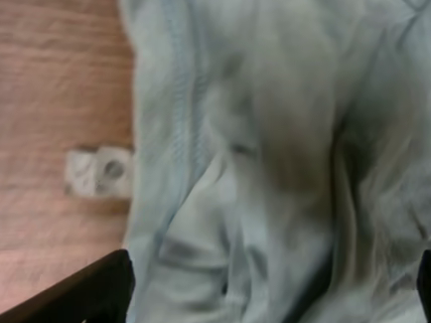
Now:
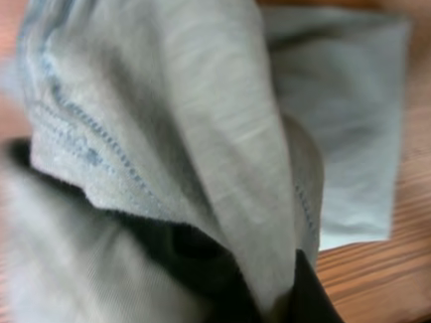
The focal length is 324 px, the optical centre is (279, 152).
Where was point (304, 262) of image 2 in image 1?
on the gripper
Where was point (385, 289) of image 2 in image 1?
out of view
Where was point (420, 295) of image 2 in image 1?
out of view
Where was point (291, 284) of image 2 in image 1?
on the gripper
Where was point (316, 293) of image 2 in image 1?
on the gripper
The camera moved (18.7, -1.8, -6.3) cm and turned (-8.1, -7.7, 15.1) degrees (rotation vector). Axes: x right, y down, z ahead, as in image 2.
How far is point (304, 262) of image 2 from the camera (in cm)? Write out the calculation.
Match in image 1: it moves with the camera, so can't triangulate
Depth by eye ≈ 8.2 cm
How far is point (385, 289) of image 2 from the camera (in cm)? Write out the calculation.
Match in image 1: out of view, so can't triangulate
Depth by eye ≈ 33.3 cm
